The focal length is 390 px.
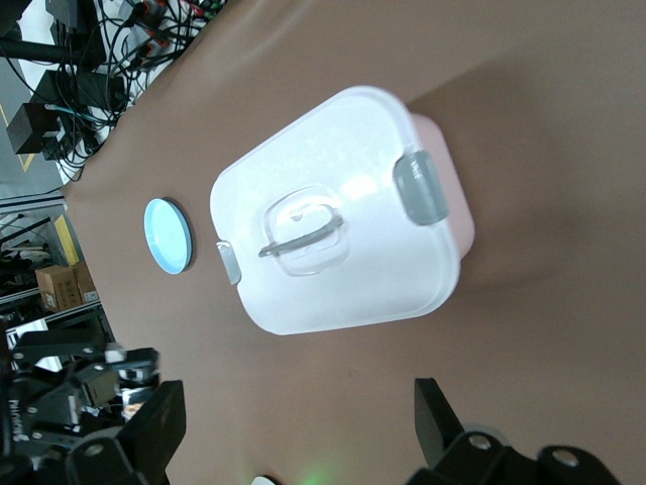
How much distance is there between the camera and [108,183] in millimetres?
1110

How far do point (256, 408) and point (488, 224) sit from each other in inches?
26.99

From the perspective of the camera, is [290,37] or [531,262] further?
[290,37]

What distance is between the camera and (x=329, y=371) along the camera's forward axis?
2.345 ft

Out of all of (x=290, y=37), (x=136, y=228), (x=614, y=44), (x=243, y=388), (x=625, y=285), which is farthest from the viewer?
(x=136, y=228)

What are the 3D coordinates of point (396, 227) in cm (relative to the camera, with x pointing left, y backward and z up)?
(-6.9, -38.0, 1.6)

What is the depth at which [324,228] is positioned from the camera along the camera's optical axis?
0.435m

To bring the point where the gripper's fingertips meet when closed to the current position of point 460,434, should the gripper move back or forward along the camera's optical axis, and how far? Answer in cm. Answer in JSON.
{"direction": "back", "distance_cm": 5.2}

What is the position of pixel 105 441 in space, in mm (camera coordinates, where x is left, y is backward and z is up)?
(61, -108, -55)

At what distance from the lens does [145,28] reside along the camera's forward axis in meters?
0.763

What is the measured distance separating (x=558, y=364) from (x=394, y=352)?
0.749 feet

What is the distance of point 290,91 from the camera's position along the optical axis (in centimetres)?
61.8

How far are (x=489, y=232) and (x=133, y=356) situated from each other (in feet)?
1.453

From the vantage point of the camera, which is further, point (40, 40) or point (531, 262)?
point (40, 40)

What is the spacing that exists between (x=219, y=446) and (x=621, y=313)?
101.2 centimetres

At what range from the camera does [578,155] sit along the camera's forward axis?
0.401 meters

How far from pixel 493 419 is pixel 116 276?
3.757 ft

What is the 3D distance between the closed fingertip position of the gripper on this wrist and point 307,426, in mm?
708

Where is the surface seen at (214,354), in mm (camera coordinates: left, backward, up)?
(273, -962, -271)

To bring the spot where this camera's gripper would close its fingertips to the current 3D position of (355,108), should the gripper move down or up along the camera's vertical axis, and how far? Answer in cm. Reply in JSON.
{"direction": "up", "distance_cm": 19.0}

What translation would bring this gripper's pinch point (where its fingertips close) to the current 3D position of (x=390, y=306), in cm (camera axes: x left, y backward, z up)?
(-7.9, -24.5, -0.6)

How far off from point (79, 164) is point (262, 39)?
86.4 centimetres

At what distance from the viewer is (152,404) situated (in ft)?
0.427

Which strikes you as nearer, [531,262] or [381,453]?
[531,262]

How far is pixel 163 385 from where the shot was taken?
0.147 m

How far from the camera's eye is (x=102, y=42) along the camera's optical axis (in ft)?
3.119

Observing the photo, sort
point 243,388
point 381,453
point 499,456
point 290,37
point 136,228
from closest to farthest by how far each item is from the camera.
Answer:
point 499,456
point 290,37
point 381,453
point 243,388
point 136,228
